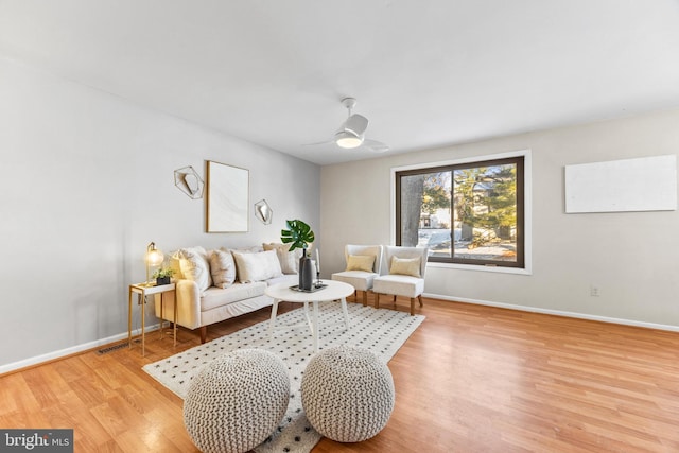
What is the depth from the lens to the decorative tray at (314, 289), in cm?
284.8
